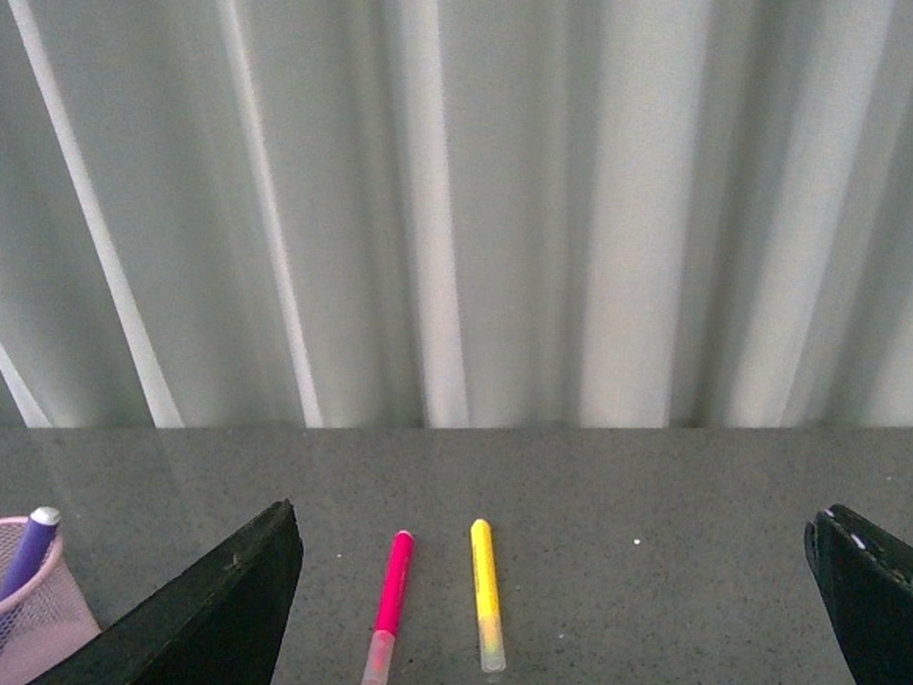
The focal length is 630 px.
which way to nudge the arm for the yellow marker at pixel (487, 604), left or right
Left, no doubt.
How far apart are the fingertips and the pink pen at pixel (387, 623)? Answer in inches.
14.2 inches.
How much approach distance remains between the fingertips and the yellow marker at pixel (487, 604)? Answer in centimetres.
About 22.3 centimetres, forward only.
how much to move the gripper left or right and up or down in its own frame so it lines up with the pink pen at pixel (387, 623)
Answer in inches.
It's 3.2 inches to the left and 11.1 inches down.
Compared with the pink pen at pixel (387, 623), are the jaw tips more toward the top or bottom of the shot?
The jaw tips are nearer the top of the shot than the pink pen at pixel (387, 623).
